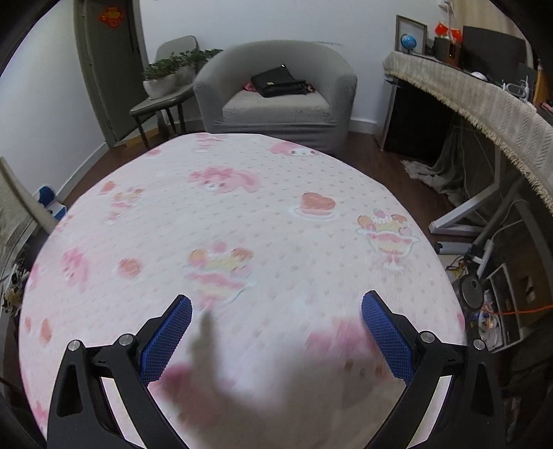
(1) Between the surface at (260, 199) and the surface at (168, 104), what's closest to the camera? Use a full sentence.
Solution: Out of the surface at (260, 199) and the surface at (168, 104), closest to the camera is the surface at (260, 199).
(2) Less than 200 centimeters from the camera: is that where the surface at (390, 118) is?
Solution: Yes
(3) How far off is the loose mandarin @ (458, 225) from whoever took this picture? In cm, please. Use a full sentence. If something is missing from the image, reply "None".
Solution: None
